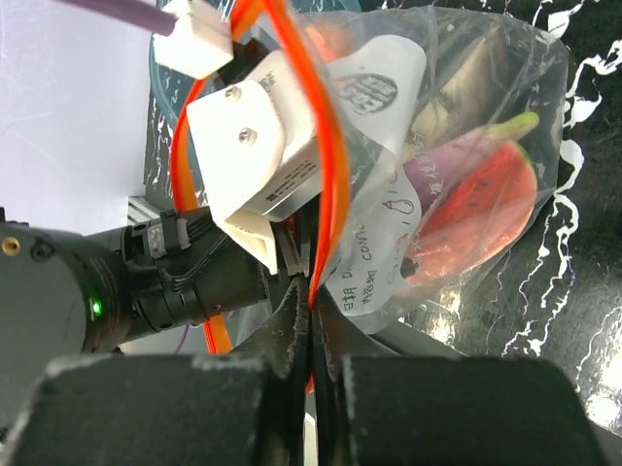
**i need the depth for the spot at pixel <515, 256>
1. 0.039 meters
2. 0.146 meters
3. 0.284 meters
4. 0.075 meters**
3

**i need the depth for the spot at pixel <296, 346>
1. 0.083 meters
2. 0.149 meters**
1

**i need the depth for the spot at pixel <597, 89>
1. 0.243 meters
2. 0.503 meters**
1

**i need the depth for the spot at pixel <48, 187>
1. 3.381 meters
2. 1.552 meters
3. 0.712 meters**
3

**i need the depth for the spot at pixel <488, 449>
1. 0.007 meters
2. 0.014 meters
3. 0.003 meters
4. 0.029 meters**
4

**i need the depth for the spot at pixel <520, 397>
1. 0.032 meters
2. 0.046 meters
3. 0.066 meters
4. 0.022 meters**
1

